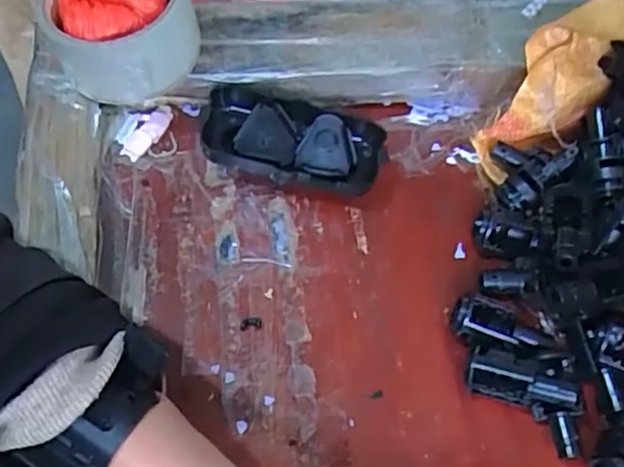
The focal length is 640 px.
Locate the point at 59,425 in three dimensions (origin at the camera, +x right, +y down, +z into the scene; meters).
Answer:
(-0.095, 0.072, 0.236)

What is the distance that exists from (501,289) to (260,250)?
14.0cm

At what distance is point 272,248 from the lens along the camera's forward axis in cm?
37.6

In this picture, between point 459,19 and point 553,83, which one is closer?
point 553,83

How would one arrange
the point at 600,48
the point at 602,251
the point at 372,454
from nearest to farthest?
1. the point at 372,454
2. the point at 602,251
3. the point at 600,48

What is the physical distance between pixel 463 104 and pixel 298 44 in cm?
11.9

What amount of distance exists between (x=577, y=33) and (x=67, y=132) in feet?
1.006

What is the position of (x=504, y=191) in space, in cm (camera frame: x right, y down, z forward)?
(11.7, -2.5, 39.6)

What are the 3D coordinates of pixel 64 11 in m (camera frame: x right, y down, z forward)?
(-0.142, -0.128, 0.360)

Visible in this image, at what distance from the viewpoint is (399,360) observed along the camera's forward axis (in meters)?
0.354

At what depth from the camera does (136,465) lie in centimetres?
24.0

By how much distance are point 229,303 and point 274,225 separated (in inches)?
2.25

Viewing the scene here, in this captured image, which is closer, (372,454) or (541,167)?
(372,454)

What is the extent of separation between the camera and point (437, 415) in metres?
0.342

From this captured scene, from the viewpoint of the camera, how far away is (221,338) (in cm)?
34.5

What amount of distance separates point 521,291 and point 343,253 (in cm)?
10.2

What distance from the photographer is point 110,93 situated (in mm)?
376

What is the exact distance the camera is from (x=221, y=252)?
37.0cm

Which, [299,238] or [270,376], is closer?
[270,376]

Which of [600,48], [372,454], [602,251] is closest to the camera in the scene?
[372,454]

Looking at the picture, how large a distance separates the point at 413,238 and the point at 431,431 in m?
0.113

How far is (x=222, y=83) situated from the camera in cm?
39.8

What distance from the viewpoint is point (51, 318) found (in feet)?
0.835
